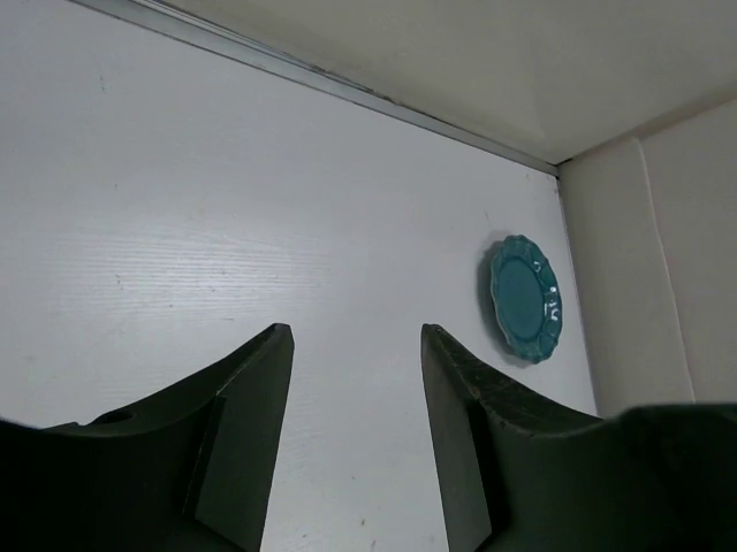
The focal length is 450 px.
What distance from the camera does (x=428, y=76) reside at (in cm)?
59.8

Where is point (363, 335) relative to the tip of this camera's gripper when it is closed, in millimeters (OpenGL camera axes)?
(-4, -43, -357)

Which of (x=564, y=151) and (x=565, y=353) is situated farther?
(x=564, y=151)

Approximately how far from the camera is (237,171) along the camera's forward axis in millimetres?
444

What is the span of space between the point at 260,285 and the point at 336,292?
0.297 ft

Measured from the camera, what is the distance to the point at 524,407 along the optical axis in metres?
0.078

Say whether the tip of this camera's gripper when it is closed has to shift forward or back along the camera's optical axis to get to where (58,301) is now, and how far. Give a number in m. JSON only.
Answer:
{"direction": "forward", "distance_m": 0.179}

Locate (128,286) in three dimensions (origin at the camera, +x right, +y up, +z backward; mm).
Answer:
(-196, -4, -361)

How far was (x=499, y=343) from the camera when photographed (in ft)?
2.211

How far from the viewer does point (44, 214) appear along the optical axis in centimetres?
33.3

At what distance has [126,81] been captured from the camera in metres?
0.391

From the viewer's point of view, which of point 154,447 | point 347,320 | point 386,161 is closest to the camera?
point 154,447

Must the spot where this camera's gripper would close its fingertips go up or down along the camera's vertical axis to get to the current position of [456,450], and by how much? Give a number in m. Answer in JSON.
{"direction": "down", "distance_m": 0.018}

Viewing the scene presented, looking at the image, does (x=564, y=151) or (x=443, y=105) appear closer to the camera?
(x=443, y=105)

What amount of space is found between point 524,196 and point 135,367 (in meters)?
0.689

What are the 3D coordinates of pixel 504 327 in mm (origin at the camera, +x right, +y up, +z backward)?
(195, -66, -661)

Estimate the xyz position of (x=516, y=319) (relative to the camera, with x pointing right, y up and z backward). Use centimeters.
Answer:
(22.6, -5.8, -70.4)

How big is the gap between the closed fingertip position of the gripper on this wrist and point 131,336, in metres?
0.278

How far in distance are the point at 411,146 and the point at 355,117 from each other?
0.327ft

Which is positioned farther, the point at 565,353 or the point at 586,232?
the point at 586,232

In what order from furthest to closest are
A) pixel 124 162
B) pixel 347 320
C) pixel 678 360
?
1. pixel 678 360
2. pixel 347 320
3. pixel 124 162

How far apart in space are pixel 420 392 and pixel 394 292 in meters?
0.126

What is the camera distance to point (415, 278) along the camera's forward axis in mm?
580

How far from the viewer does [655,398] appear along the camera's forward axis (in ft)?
2.667

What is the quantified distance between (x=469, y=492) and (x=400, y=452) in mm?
458

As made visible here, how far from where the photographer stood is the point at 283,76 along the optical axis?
1.667ft

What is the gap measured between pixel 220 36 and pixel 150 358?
1.096 feet
